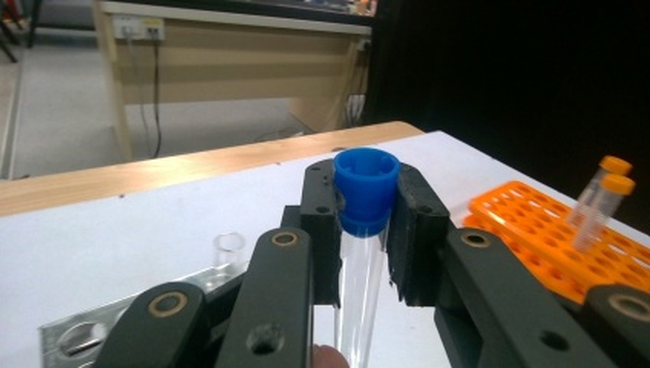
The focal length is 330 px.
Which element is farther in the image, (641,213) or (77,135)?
(77,135)

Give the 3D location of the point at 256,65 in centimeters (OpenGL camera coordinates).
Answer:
(-32.8, 57.4, -160.3)

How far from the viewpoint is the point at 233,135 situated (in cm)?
196.0

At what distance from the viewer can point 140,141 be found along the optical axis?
151.3cm

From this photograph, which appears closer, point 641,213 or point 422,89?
point 641,213

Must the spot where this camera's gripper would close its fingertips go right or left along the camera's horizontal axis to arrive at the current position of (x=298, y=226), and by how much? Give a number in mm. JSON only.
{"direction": "left", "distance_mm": 17}

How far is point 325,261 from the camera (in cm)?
8.2

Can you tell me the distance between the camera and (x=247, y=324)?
0.167ft

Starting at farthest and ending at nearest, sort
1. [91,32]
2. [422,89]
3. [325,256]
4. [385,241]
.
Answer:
[91,32] → [422,89] → [385,241] → [325,256]

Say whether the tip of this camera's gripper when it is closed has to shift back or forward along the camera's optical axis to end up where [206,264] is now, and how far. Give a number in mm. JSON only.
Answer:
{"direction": "forward", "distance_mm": 192}

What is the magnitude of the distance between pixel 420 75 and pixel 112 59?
4.147 feet

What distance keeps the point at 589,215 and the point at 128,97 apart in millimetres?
1552

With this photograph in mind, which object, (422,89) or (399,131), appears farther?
(422,89)

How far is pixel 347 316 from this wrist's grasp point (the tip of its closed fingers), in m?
0.046

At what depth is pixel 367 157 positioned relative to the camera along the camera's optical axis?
0.409 ft

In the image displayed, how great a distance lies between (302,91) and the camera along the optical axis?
1.840 m

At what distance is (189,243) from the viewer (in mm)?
323

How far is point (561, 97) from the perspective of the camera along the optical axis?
1020mm

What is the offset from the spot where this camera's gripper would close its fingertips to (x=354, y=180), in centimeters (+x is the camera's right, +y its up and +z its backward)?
(-0.1, 0.3, 1.5)

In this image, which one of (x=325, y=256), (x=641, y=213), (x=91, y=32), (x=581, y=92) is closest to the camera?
(x=325, y=256)

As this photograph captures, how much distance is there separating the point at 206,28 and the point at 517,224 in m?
1.427

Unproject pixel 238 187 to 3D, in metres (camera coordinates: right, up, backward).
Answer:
(-0.107, -0.005, -0.414)

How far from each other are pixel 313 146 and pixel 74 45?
3673mm

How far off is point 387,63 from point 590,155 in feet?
2.788

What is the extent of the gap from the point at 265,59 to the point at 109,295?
1526 millimetres

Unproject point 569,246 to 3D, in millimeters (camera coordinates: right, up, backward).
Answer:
(252, -64, -340)

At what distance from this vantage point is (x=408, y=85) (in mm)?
1518
